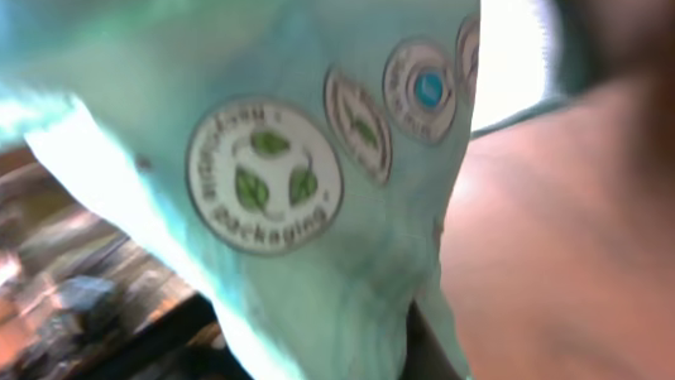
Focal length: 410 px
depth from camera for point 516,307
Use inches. 7.4 inches
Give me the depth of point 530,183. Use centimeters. 16.3 centimeters
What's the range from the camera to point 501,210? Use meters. 0.176 meters
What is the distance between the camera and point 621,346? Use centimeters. 16.0 centimeters
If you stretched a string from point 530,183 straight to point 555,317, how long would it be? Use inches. 2.4 inches
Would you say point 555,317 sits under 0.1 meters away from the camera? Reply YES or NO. NO
